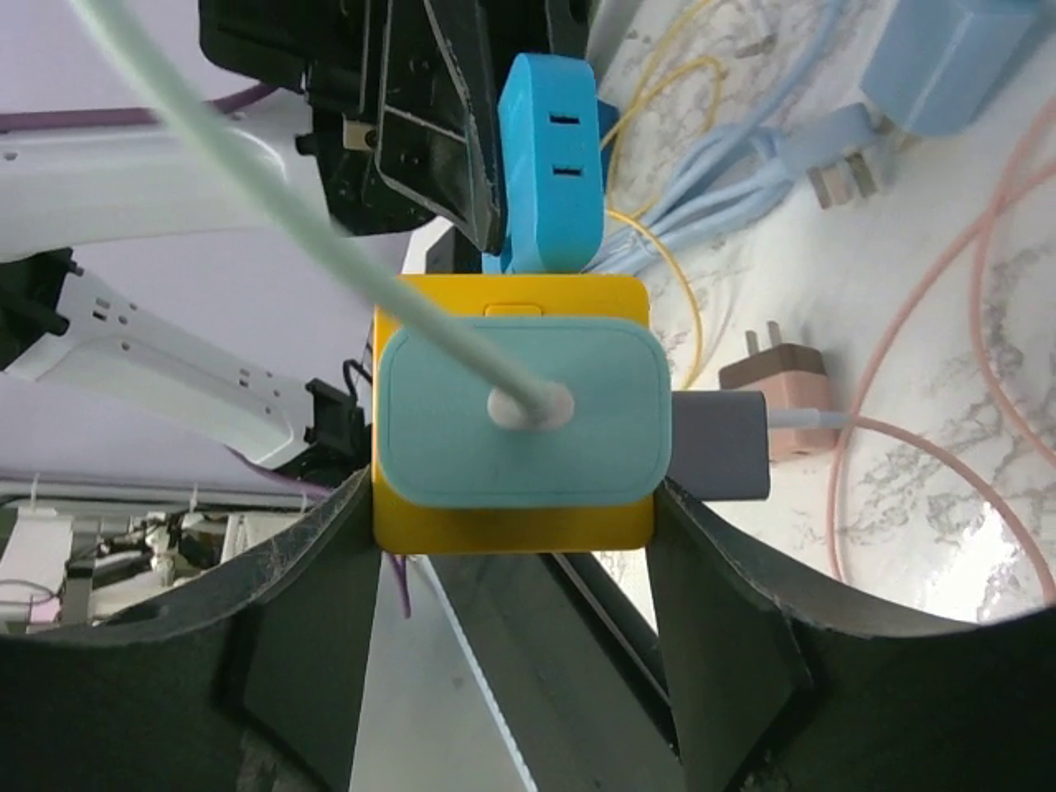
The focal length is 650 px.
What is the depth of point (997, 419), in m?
0.219
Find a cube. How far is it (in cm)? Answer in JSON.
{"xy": [513, 525], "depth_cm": 12.6}
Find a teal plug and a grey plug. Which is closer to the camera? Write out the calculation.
Teal plug: at (520, 413), depth ~ 10.5 cm
Grey plug: at (725, 441), depth ~ 15.7 cm
Compare the depths: 10.5 < 15.7
Closer to the camera: teal plug
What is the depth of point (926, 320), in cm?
24.4
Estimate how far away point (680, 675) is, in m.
0.116
